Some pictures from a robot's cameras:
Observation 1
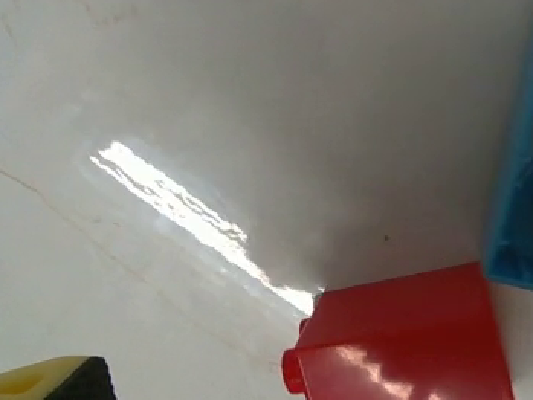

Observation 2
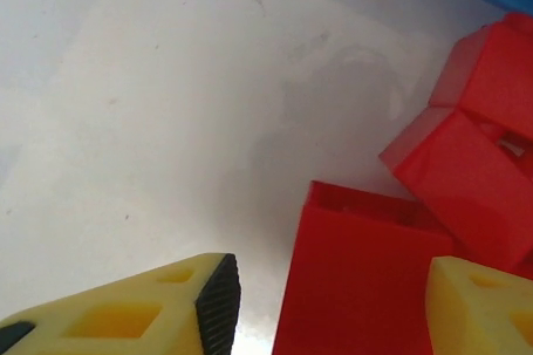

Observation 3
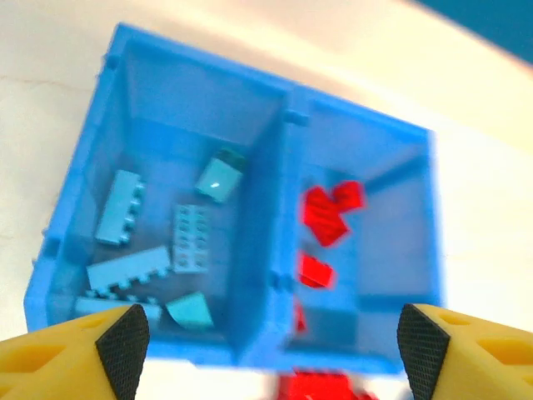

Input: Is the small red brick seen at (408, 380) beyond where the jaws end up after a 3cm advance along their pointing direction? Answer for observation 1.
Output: No
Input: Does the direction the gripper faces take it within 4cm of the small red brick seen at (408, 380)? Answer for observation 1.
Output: Yes
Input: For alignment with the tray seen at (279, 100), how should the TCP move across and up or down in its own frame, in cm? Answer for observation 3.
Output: 0.8cm to the right, 2.5cm up
